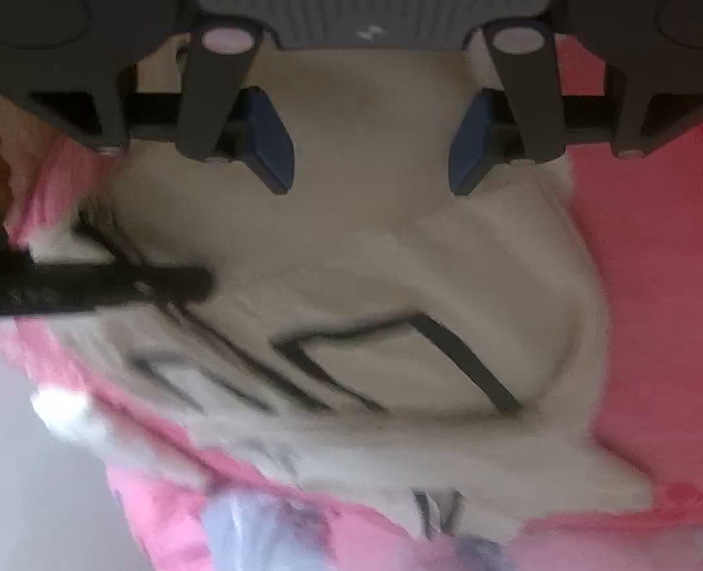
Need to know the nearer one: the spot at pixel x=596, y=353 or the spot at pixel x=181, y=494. the spot at pixel x=596, y=353
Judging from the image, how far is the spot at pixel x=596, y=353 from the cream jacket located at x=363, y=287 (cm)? 12.3cm
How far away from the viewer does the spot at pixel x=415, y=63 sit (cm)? 15.0cm
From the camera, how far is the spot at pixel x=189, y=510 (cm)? 87.0cm
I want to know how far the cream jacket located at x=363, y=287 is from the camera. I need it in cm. 24.7cm
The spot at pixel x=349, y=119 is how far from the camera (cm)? 17.2cm
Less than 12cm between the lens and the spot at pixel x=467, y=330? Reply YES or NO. NO
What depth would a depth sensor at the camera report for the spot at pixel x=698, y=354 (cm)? 21.6cm
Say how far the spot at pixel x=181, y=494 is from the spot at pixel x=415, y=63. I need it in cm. 97.5cm
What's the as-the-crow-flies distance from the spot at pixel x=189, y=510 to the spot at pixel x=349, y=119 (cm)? 91.9cm
